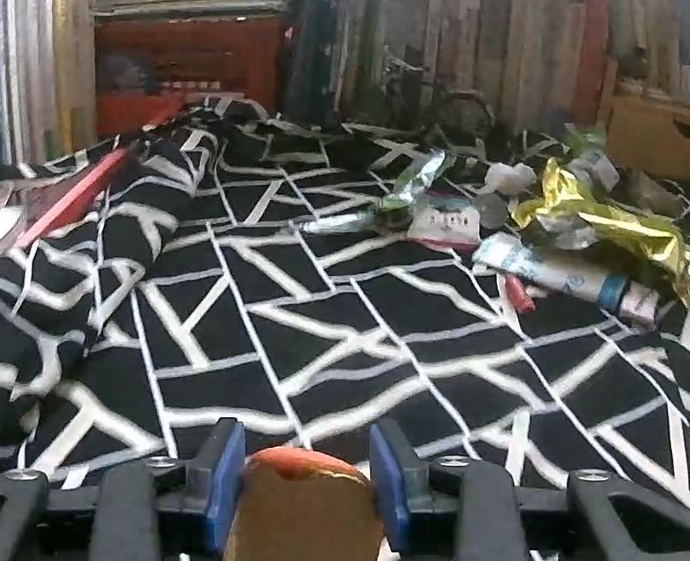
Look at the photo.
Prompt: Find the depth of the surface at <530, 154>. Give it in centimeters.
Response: Looks like 64.0 centimeters.

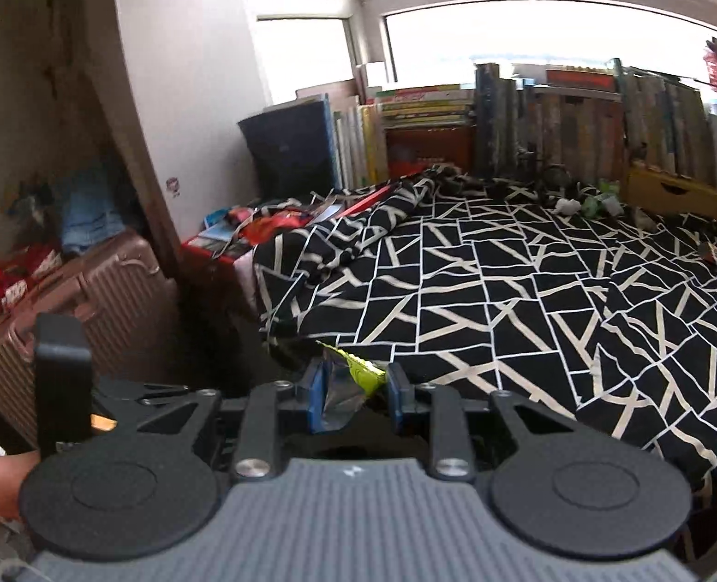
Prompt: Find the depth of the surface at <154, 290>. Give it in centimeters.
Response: Looks like 57.8 centimeters.

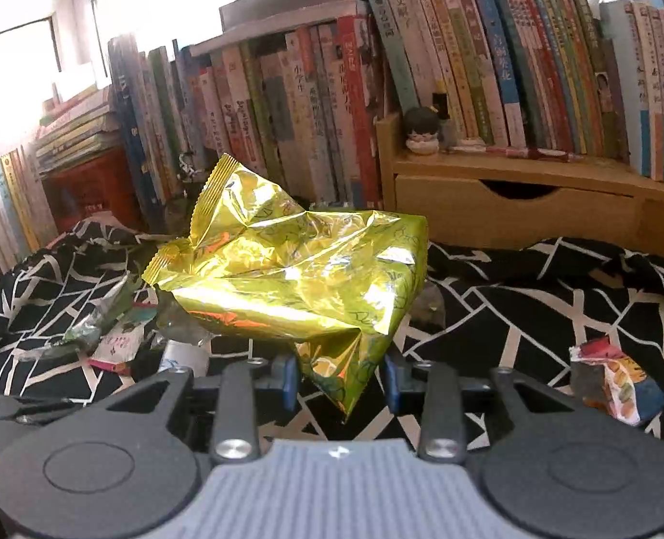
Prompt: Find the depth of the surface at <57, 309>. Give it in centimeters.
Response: Looks like 36.0 centimeters.

